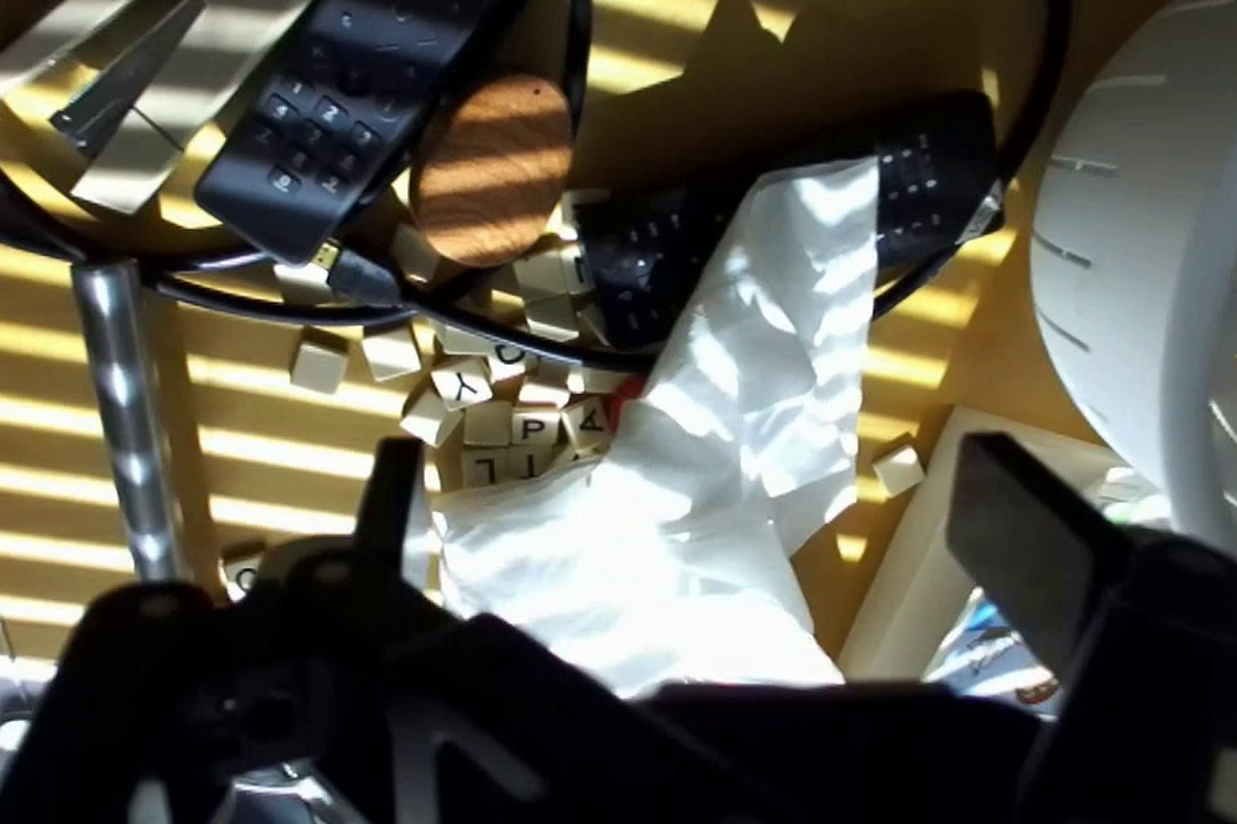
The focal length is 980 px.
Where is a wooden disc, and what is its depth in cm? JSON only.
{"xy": [495, 165], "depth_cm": 33.3}
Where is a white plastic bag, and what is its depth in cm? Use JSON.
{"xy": [619, 554], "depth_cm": 39.8}
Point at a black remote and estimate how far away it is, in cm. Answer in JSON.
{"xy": [405, 2], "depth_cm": 32.0}
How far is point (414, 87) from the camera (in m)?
0.327
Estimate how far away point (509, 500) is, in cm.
38.2
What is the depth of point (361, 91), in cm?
32.5
